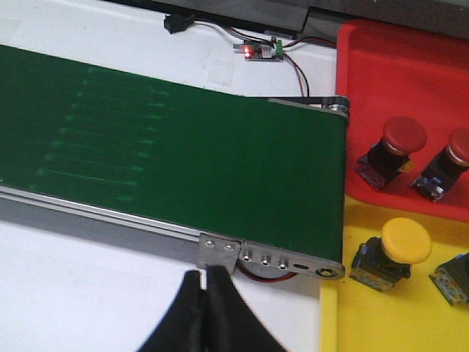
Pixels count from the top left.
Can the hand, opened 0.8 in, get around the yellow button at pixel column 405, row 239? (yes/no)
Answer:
no
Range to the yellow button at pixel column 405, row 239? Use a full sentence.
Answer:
The yellow button at pixel column 405, row 239 has a depth from the camera of 12.3 in.
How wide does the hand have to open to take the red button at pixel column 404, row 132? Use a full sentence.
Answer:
The span of the red button at pixel column 404, row 132 from edge to edge is 1.5 in.
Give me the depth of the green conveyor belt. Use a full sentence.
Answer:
The distance from the camera to the green conveyor belt is 13.7 in.
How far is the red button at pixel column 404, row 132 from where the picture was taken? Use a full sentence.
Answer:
The picture puts the red button at pixel column 404, row 132 at a depth of 14.3 in.
